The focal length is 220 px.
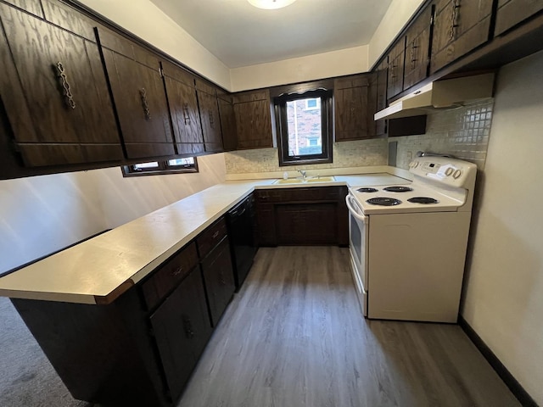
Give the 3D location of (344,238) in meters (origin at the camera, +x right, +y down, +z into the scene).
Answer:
(0.95, 0.46, 2.88)

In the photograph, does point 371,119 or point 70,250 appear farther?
point 371,119

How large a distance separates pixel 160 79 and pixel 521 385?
2.99 metres

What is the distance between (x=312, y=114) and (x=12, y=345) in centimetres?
391

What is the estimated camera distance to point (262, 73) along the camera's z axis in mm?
2947

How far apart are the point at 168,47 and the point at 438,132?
2.36m

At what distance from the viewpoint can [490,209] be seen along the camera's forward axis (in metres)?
1.35

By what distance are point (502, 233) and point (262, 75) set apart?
2903mm

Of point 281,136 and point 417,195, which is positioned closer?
point 417,195

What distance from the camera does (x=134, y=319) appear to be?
0.98 metres

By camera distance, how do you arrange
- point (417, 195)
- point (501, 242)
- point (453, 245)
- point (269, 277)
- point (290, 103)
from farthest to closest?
point (290, 103)
point (269, 277)
point (417, 195)
point (453, 245)
point (501, 242)

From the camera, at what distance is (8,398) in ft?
4.57

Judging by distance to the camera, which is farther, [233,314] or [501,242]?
[233,314]

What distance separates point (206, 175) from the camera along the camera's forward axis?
3639mm

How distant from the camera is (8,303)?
237cm

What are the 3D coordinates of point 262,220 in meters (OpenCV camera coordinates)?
(-0.12, 0.24, 3.04)

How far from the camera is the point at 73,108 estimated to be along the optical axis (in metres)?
1.10

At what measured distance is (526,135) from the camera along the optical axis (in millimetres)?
1098

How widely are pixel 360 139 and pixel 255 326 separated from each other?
8.02ft

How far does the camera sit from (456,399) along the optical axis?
1183mm

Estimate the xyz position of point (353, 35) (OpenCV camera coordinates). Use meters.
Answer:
(0.87, -1.79, 2.36)

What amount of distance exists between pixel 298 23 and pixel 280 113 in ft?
4.17

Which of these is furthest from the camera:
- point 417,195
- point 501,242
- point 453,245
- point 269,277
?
point 269,277
